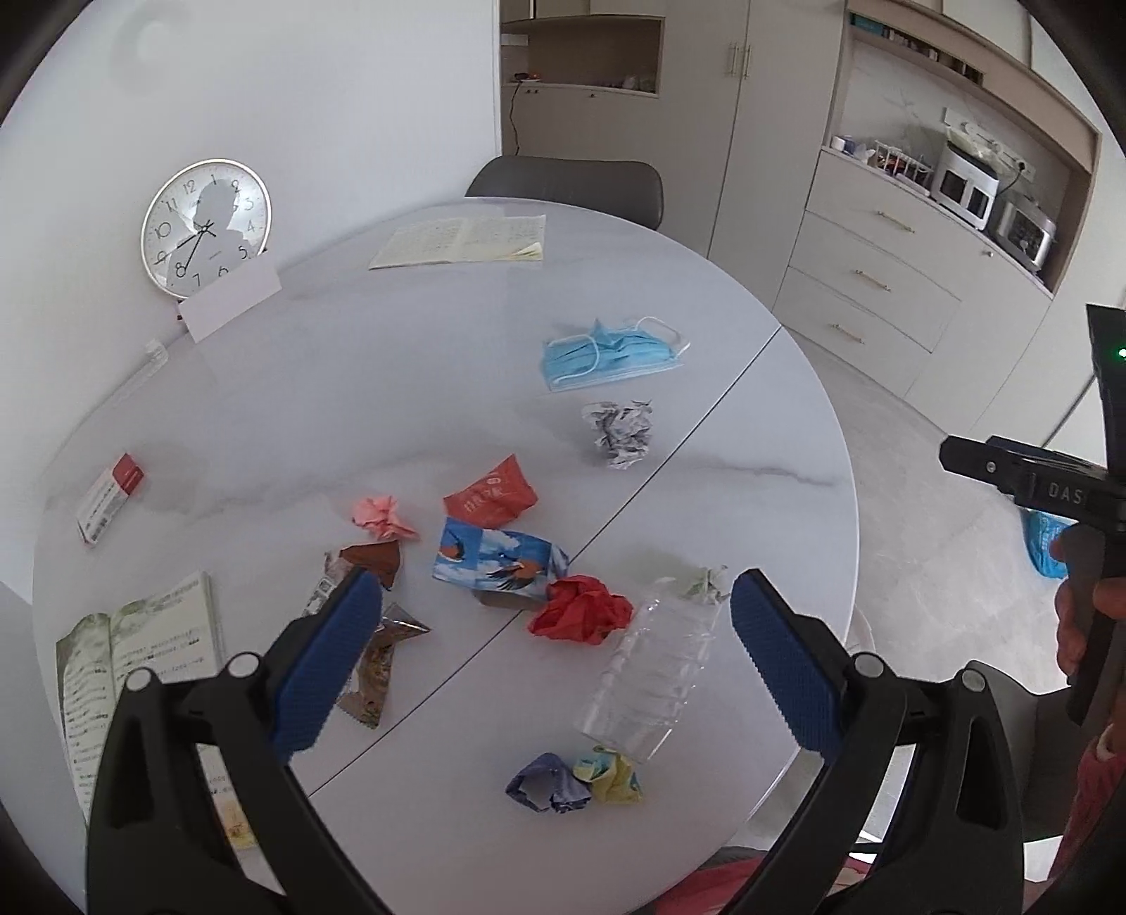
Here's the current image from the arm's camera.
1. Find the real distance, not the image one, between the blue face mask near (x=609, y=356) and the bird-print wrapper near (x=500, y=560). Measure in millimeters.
approx. 266 mm
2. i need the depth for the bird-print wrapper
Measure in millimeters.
approx. 306 mm
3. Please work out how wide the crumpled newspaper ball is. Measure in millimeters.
approx. 53 mm
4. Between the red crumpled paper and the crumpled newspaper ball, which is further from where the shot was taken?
the crumpled newspaper ball
